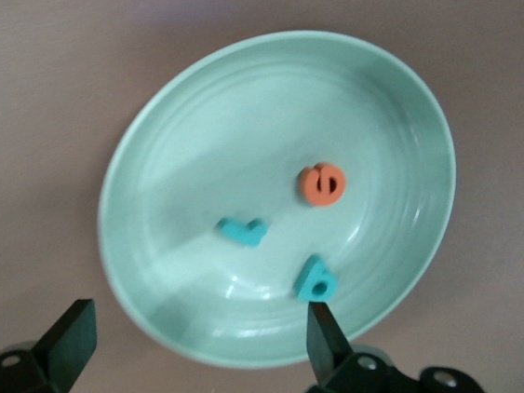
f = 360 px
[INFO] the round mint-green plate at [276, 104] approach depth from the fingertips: 3.8 cm
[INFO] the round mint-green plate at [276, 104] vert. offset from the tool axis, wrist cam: up: 9.5 cm
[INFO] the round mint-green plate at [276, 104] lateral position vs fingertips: right: 3.7 cm
